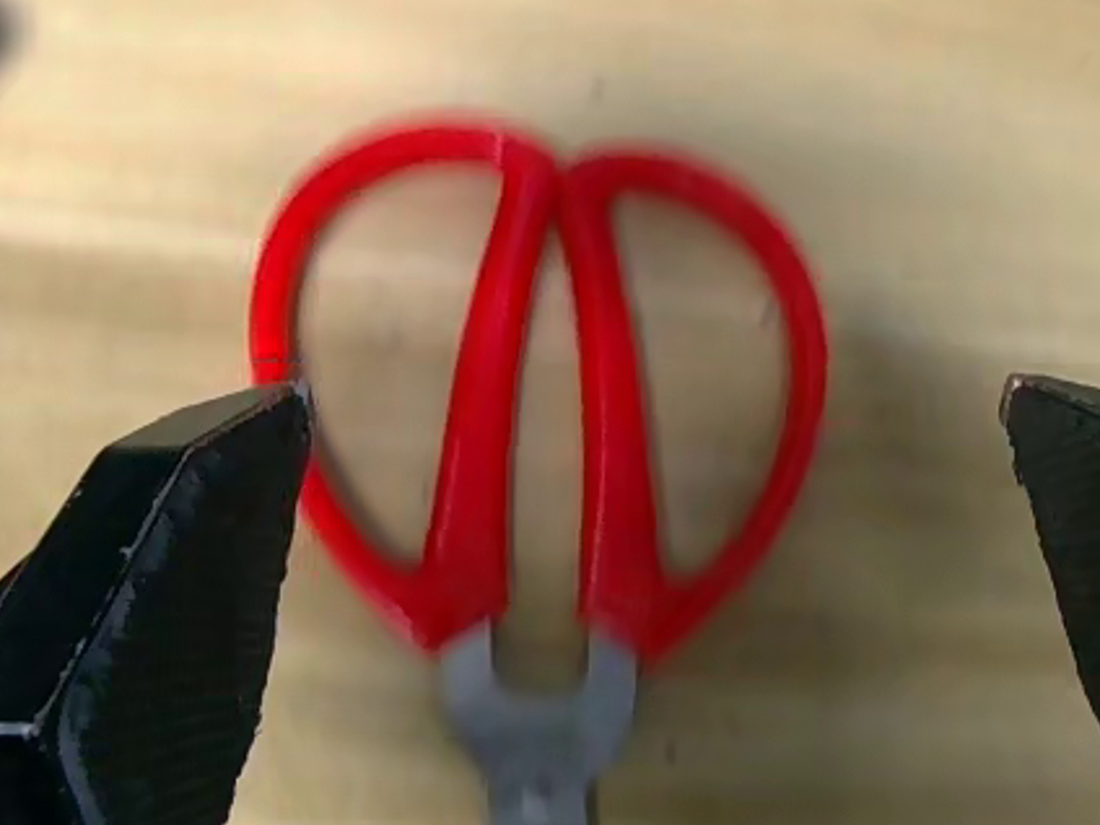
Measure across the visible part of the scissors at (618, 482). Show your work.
Physical span ≈ 7.7 cm
Edge pixels: (358, 588), (823, 400)
Apparent span = √((823 − 358)² + (588 − 400)²) = 502 px
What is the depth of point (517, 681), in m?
0.142
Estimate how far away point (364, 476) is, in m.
0.151
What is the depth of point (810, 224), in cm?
18.5
